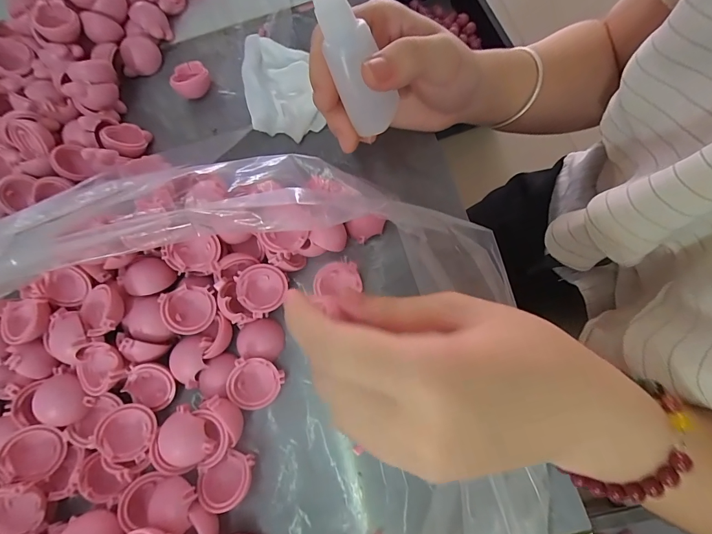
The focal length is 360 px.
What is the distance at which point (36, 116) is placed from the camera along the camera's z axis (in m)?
0.264

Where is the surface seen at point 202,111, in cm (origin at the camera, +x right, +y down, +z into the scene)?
(-12.1, -12.2, 28.7)

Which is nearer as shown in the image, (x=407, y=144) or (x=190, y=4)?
(x=407, y=144)

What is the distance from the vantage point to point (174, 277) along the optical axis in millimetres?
227

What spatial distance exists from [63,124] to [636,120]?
0.407m

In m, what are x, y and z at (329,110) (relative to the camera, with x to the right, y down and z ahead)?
(-0.014, -0.082, 0.192)

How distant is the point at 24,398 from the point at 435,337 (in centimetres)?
24.3

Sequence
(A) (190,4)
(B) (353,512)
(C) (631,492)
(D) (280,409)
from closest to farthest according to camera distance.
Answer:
(C) (631,492) → (B) (353,512) → (D) (280,409) → (A) (190,4)

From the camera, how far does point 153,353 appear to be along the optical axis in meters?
0.216

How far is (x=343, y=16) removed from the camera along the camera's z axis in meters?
0.169

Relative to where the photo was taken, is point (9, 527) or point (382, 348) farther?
point (9, 527)

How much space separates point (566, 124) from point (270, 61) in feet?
0.868

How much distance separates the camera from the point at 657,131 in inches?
8.88

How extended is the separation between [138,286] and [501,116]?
27.8 centimetres

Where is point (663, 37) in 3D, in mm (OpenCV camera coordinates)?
(177, -132, 210)

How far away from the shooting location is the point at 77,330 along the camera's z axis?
20.5cm

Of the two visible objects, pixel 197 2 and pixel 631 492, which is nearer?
pixel 631 492

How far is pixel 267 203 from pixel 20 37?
0.901 ft

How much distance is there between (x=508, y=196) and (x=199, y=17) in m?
0.360

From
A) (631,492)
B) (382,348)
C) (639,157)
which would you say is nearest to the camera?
(382,348)

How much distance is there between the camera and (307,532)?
19.8 cm

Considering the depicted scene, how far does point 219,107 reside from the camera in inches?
11.33

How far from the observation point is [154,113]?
0.968 ft
